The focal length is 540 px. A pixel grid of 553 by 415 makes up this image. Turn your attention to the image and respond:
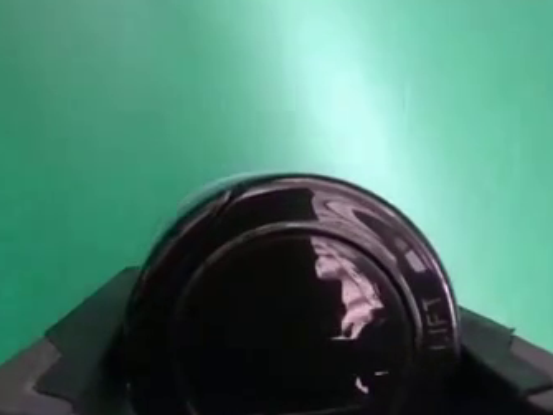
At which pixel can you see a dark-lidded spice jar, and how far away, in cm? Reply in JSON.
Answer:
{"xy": [289, 333], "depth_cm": 7.4}

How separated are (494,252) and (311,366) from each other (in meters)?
0.16

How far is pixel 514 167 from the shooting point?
21.9 cm

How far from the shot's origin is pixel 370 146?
0.709 ft

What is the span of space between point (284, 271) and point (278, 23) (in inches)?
6.48

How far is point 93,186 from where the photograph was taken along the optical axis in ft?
0.69

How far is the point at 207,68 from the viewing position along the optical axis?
0.21m

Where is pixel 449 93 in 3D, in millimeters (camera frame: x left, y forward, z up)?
(-66, 219, 44)

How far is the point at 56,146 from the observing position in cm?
21.0

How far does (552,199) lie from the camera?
0.22 metres

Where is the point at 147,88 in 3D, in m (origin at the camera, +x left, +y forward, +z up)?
(0.052, 0.213, 0.048)

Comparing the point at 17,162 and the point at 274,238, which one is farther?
the point at 17,162

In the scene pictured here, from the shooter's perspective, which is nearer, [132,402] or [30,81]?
[132,402]

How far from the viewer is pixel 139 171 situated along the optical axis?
211mm

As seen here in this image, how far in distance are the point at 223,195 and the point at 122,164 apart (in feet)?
0.48

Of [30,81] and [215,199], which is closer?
[215,199]

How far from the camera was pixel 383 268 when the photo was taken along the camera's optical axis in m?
0.07

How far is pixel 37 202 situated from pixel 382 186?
5.39 inches
